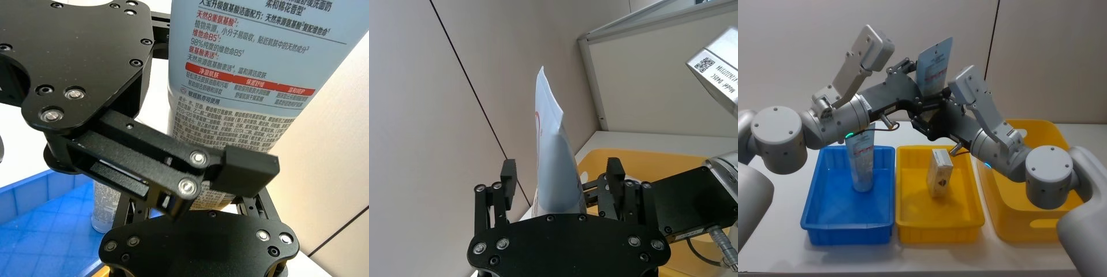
Which is farther away in this picture, the spot at pixel [247, 141] or the spot at pixel [45, 242]?
Options: the spot at pixel [247, 141] | the spot at pixel [45, 242]
Answer:
the spot at pixel [45, 242]
The spot at pixel [50, 195] or the spot at pixel [107, 69]: which one is nearer the camera?
Options: the spot at pixel [50, 195] | the spot at pixel [107, 69]
Answer:
the spot at pixel [107, 69]
is the tube @ [242, 86] closer than 5 centimeters to the camera
Options: No | Yes
Answer:
No
